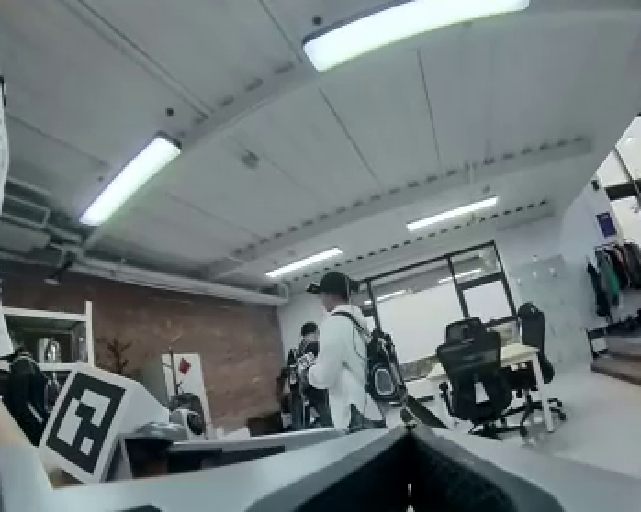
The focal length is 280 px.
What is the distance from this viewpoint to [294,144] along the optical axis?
2441mm

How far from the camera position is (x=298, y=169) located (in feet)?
9.07

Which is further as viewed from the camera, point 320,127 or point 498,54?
point 320,127

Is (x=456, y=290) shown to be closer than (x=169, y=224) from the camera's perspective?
No

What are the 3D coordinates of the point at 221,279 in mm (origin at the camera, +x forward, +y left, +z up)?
(4691, 1629, -364)

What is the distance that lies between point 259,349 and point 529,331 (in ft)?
13.98

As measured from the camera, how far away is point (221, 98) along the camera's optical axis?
190.2 centimetres

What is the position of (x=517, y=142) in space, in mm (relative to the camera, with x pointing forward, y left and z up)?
(2454, -2036, 1344)

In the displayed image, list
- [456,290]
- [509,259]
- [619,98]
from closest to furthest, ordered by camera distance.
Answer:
1. [619,98]
2. [509,259]
3. [456,290]

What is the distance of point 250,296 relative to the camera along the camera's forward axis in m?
4.82

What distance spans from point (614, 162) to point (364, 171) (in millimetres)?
5413

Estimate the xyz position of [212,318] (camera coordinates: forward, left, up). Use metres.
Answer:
(4.411, 1.723, -0.930)

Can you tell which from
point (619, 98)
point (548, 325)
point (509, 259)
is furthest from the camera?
point (509, 259)

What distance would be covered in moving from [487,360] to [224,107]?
8.887 ft

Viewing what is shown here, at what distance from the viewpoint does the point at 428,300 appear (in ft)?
15.56

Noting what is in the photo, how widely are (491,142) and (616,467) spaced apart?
307.9 cm

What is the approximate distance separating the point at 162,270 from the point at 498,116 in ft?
15.76

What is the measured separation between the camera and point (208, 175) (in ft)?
8.64

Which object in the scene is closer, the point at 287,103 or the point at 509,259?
the point at 287,103

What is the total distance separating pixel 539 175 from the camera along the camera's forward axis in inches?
119.37

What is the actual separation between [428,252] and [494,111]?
3057 millimetres

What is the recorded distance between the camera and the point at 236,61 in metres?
1.66

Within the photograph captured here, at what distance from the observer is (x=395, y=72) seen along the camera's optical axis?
1.80 metres
